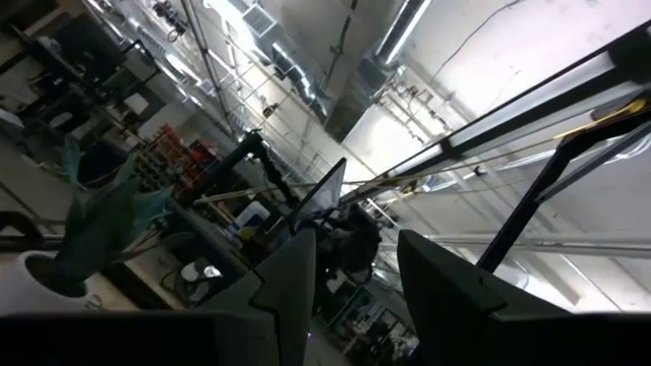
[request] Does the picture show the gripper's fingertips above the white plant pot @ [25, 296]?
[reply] Yes.
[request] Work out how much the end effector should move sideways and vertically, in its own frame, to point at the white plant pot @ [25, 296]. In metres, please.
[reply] It's 0.348 metres to the left and 0.184 metres down.
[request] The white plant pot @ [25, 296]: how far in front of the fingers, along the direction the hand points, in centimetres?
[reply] Looks like 20.2 centimetres.
